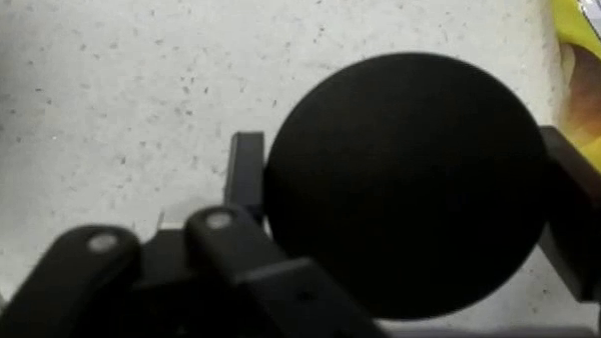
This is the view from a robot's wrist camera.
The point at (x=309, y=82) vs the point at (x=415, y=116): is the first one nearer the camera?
no

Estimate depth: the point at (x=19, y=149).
302 mm

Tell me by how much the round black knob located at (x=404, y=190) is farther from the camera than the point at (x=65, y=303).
48 mm

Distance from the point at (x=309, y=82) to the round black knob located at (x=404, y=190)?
174 mm

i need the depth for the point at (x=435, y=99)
150 mm

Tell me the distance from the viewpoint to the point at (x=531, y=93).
337 mm

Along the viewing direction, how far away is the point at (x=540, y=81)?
337 mm

